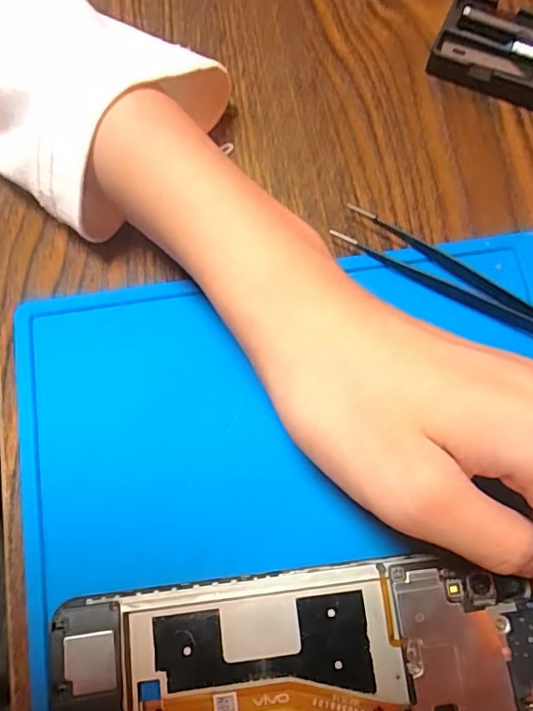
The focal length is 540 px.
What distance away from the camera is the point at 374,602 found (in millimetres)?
161

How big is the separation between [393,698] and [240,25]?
27.1 centimetres

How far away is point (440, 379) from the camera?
0.442ft

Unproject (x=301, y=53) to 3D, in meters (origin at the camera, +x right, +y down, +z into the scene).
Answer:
(0.016, -0.126, 0.250)

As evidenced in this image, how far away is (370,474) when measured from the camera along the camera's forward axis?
133 mm

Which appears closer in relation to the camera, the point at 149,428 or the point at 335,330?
the point at 335,330

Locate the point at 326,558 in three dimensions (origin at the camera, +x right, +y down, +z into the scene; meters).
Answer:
(0.020, 0.066, 0.167)

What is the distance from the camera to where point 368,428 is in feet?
0.44

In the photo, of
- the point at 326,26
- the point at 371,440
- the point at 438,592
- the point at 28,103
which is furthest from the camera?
the point at 326,26

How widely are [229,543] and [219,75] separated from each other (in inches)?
6.71

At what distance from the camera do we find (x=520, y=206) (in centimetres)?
21.9

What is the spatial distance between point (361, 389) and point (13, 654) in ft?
0.45

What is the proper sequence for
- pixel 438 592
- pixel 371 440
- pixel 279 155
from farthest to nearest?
pixel 279 155
pixel 438 592
pixel 371 440

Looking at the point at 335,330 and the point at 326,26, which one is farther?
the point at 326,26

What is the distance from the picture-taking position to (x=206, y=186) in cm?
16.5

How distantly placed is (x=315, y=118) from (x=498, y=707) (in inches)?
8.86

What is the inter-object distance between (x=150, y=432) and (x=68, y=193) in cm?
8.3

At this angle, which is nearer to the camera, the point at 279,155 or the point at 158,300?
the point at 158,300

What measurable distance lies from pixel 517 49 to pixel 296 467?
0.638ft

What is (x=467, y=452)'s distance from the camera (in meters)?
0.13

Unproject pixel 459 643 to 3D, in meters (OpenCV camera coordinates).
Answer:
(0.059, 0.088, 0.151)

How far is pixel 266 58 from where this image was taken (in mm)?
249

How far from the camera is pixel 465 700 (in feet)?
0.48
